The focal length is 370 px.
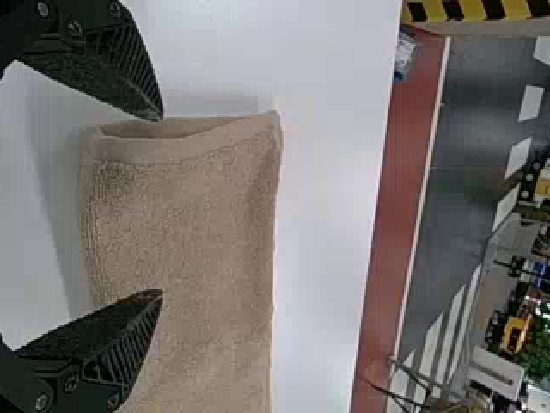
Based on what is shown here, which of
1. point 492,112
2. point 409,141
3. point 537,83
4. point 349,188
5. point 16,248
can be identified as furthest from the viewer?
point 537,83

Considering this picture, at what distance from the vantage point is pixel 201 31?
25.7 centimetres

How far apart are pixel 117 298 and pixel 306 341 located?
0.296m

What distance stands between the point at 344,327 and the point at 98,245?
41.7cm

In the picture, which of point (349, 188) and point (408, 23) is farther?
point (408, 23)

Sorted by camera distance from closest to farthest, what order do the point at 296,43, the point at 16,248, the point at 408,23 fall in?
1. the point at 16,248
2. the point at 296,43
3. the point at 408,23

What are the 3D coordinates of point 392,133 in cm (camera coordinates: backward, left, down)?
(-236.9, -76.9, -47.7)

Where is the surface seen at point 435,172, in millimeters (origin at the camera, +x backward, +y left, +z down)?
(-3202, -1432, -299)

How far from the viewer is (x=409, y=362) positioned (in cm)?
415.3

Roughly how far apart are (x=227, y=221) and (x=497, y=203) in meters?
6.864

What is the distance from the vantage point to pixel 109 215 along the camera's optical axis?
23.1 cm

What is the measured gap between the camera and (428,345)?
4.636 metres

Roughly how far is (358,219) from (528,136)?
7.964 m

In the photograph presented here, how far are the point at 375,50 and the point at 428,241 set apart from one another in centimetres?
349.8

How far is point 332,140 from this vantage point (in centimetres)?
40.3

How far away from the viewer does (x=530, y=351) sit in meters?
8.731

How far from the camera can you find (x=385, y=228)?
2.663m

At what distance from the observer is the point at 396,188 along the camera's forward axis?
2.629 meters

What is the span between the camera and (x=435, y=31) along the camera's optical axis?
2.350m

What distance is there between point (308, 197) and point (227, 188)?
13.1 centimetres

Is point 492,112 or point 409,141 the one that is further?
point 492,112

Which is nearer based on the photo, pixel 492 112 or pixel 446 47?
pixel 446 47

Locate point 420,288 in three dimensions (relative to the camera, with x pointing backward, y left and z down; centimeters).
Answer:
(-375.6, -151.2, 85.1)
